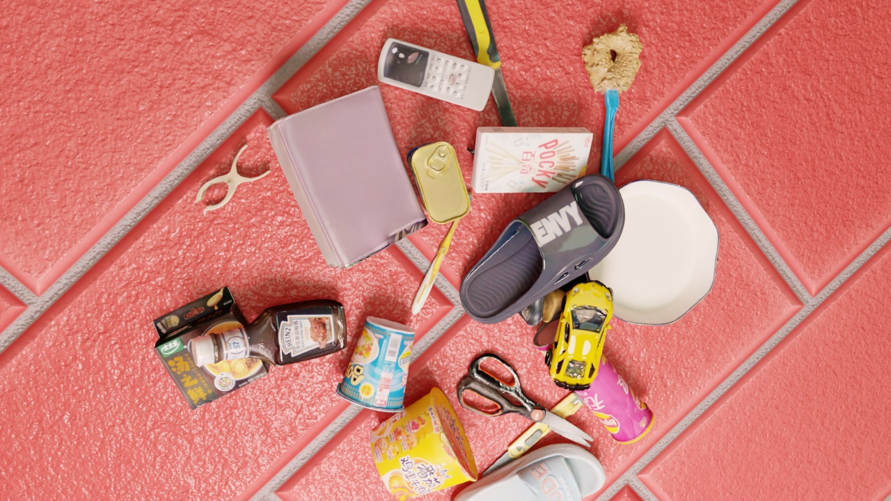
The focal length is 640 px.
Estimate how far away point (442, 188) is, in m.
0.81
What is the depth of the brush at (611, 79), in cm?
89.2
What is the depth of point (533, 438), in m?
0.97
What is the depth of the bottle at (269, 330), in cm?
83.4
